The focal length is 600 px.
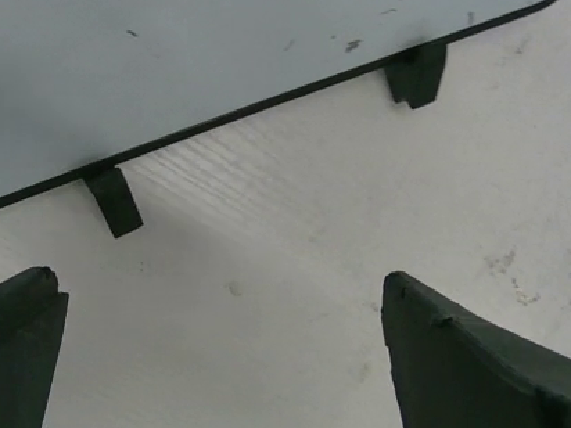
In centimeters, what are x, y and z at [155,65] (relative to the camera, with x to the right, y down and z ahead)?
(-4.3, -4.9, 19.5)

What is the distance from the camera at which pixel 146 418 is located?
0.863 feet

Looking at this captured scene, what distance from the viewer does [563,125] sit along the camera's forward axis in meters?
0.316

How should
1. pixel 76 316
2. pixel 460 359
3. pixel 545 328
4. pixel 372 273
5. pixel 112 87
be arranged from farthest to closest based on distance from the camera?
pixel 545 328, pixel 372 273, pixel 76 316, pixel 112 87, pixel 460 359

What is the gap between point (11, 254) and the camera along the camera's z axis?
0.239m

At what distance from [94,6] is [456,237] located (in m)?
0.207

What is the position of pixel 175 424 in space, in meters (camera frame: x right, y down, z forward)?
(-0.050, 0.095, 0.267)

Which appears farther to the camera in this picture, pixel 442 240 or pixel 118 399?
pixel 442 240

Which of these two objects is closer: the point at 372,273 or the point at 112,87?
the point at 112,87

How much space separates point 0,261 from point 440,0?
0.204 metres

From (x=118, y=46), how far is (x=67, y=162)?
0.055 meters

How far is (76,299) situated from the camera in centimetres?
24.9

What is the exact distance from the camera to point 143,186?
25.3 cm

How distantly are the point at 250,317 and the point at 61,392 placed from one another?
8.8cm

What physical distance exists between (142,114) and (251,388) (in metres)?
0.138

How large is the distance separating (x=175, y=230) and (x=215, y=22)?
10.0 cm

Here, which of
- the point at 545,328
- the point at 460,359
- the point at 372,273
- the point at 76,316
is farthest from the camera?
the point at 545,328

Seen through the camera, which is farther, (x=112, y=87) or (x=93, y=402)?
(x=93, y=402)

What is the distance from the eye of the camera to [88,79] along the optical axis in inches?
7.30

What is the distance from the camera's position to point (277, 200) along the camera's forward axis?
0.272 meters

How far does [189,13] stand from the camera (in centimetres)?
18.3

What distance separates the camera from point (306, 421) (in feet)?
0.942

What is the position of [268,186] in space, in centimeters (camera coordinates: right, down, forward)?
(-0.8, -1.2, 27.0)
